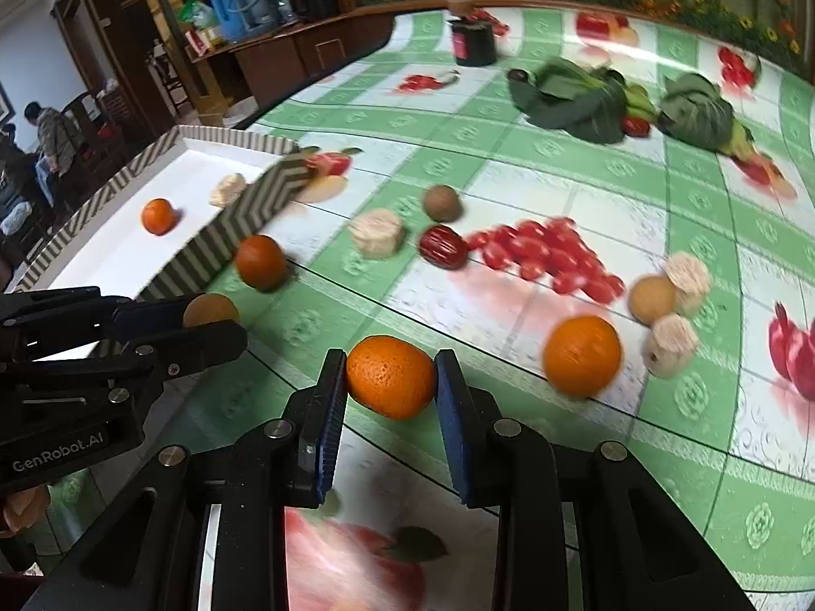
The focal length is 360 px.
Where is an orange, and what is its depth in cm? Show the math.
Position in the image: (389, 375)
Edges: (348, 354), (431, 398)
Span in the image = √((431 − 348)² + (398 − 354)²) = 94 px
True span ≈ 3.0 cm
Distance from the camera = focal length × true span ÷ span in the image = 360 × 3.0 ÷ 94 = 11.5 cm
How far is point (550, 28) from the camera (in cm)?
36.6
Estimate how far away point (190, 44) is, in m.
1.460
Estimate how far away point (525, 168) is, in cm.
22.9
